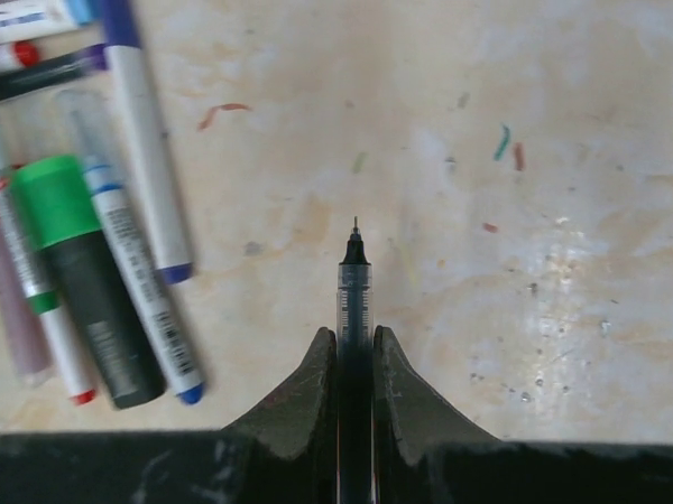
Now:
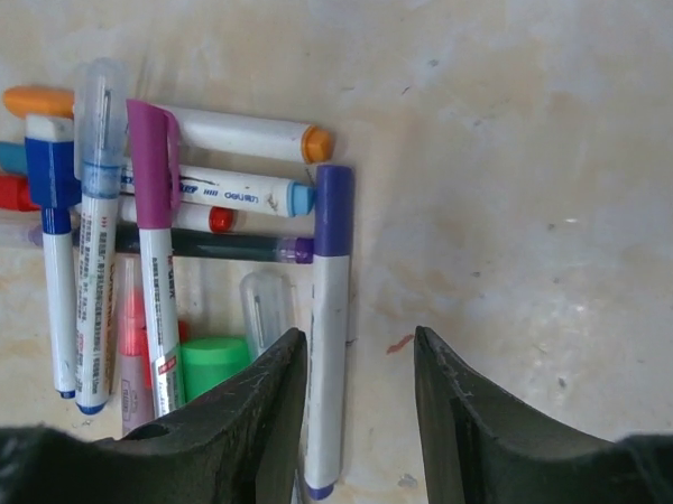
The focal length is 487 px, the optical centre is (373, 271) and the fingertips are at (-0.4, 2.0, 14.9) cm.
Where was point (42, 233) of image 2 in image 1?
out of view
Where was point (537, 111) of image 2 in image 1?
out of view
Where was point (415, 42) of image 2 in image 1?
out of view
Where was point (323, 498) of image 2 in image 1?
[179, 283]
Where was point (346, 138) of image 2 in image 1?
out of view
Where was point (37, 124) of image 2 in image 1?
out of view
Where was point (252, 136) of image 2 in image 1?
out of view
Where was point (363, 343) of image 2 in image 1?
[176, 130]
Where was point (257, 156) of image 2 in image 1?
out of view
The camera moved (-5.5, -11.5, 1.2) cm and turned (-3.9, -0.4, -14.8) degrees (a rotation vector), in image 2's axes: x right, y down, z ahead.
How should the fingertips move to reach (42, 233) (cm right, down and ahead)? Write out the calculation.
Same point in image 1: out of view, so can't triangulate
Depth by eye ≈ 18.4 cm
Right of the camera ≈ -12.7 cm
Down from the camera ≈ -1.4 cm
From the fingertips = (right, down, depth) − fingertips = (-12.7, -1.4, 18.4) − (-0.4, 2.0, 14.9) = (-12.3, -3.4, 3.5) cm
Would the fingertips close on that exact spot? no
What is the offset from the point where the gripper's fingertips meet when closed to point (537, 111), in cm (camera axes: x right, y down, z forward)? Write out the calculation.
Same point in image 1: out of view, so can't triangulate
Depth by eye ≈ 15.5 cm
Right of the camera = (x − centre x) × depth / focal length = (537 − 373) × 15.5 / 487 = 5.2 cm
Down from the camera = (y − centre y) × depth / focal length = (111 − 271) × 15.5 / 487 = -5.1 cm
From the fingertips = (right, down, depth) − fingertips = (5.2, -5.1, 15.5) − (-0.4, 2.0, 14.9) = (5.6, -7.1, 0.6) cm
Would the fingertips close on that exact spot? no
